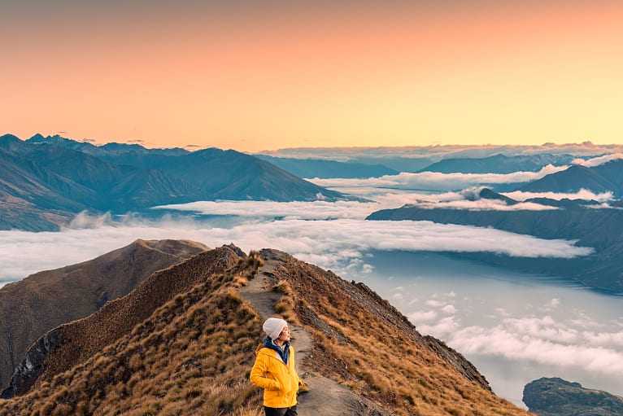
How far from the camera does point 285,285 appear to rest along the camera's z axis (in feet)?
109

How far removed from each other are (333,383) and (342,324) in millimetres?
15591

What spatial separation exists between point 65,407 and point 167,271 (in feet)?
99.2

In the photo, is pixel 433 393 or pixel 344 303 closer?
pixel 433 393

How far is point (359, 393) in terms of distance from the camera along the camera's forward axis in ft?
57.8

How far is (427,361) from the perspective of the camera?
111 ft

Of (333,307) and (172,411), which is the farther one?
(333,307)

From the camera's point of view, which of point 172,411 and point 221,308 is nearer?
point 172,411

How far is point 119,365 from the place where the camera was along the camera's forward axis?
91.3ft

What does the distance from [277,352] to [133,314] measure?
1768 inches

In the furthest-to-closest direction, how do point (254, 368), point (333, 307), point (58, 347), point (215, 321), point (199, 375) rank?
1. point (58, 347)
2. point (333, 307)
3. point (215, 321)
4. point (199, 375)
5. point (254, 368)

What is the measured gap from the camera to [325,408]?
49.3 feet

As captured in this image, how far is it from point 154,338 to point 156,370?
492 centimetres

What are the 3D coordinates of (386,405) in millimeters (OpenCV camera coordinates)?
(2900, 7696, 18220)

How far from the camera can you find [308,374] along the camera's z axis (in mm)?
18598

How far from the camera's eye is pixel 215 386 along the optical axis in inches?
734

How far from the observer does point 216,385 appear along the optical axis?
61.5ft

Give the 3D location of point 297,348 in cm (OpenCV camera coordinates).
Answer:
(-67, 663, 2189)

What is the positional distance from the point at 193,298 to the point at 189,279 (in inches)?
632

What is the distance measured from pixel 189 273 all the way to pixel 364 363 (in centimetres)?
3399

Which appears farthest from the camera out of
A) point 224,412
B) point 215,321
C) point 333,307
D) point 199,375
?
point 333,307

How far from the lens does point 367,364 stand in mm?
23286

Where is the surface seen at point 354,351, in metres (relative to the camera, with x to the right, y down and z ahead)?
(2.23, 7.65, 24.94)
